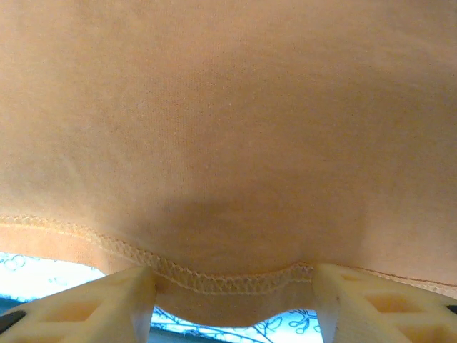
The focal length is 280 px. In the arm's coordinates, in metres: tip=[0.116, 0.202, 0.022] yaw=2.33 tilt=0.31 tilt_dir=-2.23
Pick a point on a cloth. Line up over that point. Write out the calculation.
Cloth: pixel (230, 146)
Spot straight below the gripper: (234, 268)
Offset right in the picture ≈ 0.000 m
Offset up in the picture ≈ 0.043 m
Picture right, in the arm's axes = (cos(yaw), sin(yaw)) = (cos(2.33), sin(2.33)) = (-0.688, 0.725)
Picture up, in the arm's axes = (-sin(yaw), cos(yaw)) = (-0.725, -0.688)
Move = offset right · picture right + offset up · picture up = 0.000 · (-0.688, 0.725) + 0.043 · (-0.725, -0.688) = (-0.031, -0.030) m
Target = tip + move = (0.116, 0.202) + (-0.031, -0.030) = (0.085, 0.172) m
Distance to move = √((-0.031)² + (-0.030)²) = 0.043 m
Lined up before moving (within 0.02 m)? 0.043 ≥ 0.02, so no
